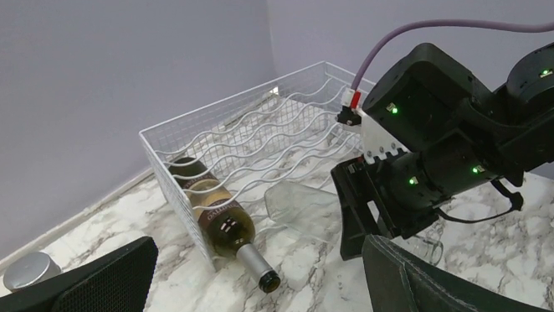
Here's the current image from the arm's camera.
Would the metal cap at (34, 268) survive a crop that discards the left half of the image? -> no
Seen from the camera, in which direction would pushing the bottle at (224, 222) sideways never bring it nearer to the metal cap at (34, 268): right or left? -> right
